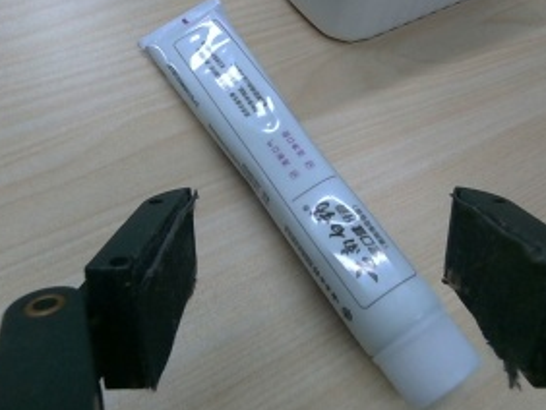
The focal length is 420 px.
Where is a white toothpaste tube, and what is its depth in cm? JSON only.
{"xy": [384, 300], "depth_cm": 13.2}
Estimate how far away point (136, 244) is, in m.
0.07
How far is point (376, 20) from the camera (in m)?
0.23
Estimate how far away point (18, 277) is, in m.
0.15
